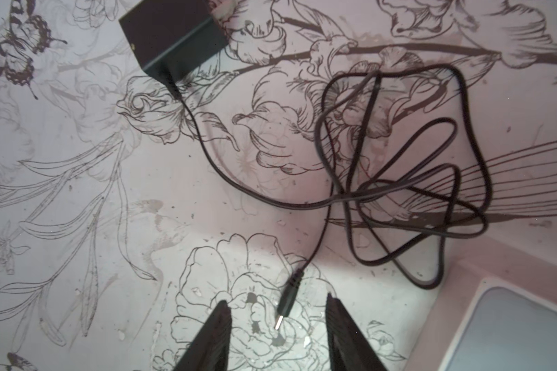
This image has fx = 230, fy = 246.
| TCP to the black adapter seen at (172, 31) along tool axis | 0.09 m |
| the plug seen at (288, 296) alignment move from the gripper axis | 0.01 m right and 0.03 m down |
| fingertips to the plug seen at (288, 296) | 0.04 m |
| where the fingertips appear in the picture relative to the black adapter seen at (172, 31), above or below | below |
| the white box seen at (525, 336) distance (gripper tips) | 0.11 m |
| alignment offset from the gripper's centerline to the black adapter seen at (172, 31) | 0.06 m left and 0.10 m up |
